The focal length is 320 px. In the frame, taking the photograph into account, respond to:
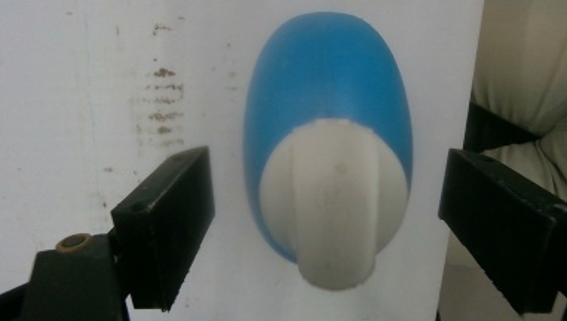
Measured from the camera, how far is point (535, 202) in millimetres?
67

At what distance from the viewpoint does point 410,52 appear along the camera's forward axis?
23.7 cm

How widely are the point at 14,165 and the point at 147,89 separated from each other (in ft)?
0.455

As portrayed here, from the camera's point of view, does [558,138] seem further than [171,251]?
Yes

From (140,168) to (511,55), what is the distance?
405 millimetres

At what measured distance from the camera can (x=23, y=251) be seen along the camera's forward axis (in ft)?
0.979

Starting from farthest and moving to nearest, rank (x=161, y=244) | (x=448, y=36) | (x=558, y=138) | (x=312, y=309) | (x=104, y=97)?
1. (x=558, y=138)
2. (x=312, y=309)
3. (x=104, y=97)
4. (x=448, y=36)
5. (x=161, y=244)

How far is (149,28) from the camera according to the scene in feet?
0.822

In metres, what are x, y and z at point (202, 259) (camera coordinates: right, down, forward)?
(-0.070, 0.086, 0.284)

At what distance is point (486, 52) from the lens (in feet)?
1.190

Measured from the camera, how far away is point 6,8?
258 millimetres

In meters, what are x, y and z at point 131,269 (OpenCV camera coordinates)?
(-0.034, 0.024, 0.073)

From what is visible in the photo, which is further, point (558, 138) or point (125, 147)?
point (558, 138)

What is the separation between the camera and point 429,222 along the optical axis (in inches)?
10.27

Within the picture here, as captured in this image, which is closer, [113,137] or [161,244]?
[161,244]

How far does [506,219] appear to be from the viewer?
0.073 meters

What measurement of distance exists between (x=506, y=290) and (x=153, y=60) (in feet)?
0.859

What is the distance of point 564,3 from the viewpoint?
0.327 metres

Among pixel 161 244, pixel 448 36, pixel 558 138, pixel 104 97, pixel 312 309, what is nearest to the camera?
pixel 161 244

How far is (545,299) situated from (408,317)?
242 millimetres

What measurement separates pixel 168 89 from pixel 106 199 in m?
0.111

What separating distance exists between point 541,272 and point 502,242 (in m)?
0.010

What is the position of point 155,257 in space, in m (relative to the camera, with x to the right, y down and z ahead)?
(-0.028, 0.022, 0.073)
